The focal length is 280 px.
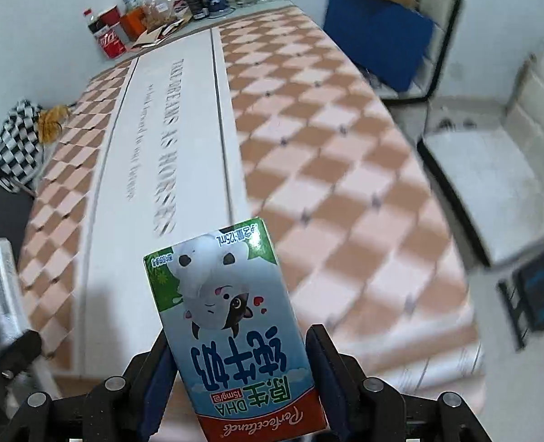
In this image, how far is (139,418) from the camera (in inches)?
2.19

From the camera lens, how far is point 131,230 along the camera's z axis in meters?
0.36

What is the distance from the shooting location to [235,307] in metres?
0.09

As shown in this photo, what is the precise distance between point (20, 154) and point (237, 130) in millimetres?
1091

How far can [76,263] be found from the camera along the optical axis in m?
0.36

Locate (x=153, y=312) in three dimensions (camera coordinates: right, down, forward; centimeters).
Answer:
(-13.9, 10.6, 29.8)

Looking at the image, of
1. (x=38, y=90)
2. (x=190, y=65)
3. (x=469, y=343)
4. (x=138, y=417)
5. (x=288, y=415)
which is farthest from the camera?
(x=38, y=90)

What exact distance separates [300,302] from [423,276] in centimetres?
13.6

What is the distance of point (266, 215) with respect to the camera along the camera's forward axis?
330 millimetres

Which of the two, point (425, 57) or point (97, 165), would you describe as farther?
point (425, 57)

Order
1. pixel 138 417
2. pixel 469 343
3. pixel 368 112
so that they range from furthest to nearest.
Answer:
pixel 368 112, pixel 469 343, pixel 138 417

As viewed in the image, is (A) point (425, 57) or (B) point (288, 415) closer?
(B) point (288, 415)

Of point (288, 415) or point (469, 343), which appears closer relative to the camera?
point (288, 415)

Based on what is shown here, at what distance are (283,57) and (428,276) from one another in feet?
1.53

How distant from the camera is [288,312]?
92 millimetres

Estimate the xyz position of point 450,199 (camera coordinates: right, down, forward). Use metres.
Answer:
(0.488, -0.074, 0.660)

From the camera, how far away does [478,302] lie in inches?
30.97

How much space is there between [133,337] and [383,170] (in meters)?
0.37

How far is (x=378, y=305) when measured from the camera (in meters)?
0.26

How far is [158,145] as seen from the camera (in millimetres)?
433

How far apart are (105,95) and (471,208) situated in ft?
3.33

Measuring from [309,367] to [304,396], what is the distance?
1.1 centimetres

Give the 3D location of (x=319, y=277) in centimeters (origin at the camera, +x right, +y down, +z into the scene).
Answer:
(5.0, 5.8, 28.5)
